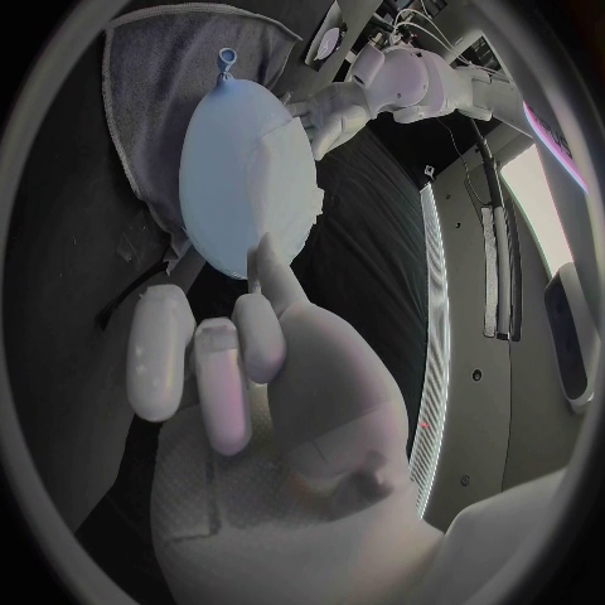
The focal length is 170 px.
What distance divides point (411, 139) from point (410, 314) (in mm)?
1899

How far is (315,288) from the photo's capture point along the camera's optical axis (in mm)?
906

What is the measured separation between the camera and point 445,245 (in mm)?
1369

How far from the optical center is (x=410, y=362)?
1.131 meters

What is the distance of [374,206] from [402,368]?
108.7 cm

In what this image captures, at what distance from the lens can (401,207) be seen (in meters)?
1.508

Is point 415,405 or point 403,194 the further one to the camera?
point 403,194

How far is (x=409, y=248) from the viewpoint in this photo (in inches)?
55.13

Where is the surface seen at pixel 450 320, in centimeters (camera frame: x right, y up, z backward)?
(134.5, -12.9, -113.1)

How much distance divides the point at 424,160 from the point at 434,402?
2.376m

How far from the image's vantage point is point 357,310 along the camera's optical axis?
996mm

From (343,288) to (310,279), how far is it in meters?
0.220

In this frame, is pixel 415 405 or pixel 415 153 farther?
pixel 415 153

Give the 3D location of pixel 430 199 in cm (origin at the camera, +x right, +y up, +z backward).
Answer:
(177.6, 110.1, -170.2)

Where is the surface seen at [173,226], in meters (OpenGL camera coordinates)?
(-0.147, 0.072, -0.161)

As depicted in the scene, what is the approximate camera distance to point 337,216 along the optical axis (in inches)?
42.16

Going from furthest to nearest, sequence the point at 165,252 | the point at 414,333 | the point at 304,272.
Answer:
the point at 414,333 > the point at 304,272 > the point at 165,252

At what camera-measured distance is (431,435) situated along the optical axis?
35.61 inches

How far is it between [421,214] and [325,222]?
5.473ft

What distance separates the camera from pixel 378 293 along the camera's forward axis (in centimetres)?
110.9

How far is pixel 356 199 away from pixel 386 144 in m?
1.427

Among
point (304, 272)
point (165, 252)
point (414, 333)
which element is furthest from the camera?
point (414, 333)

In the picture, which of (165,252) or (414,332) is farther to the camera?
(414,332)
